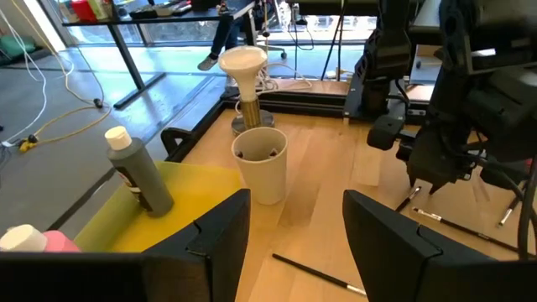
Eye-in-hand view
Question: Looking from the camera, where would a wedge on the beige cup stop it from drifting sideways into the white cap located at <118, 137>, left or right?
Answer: Left

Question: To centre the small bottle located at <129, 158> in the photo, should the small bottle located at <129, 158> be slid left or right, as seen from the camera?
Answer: Right

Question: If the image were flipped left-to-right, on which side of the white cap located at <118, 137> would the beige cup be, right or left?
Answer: Left

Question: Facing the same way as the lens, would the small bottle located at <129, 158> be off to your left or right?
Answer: Left

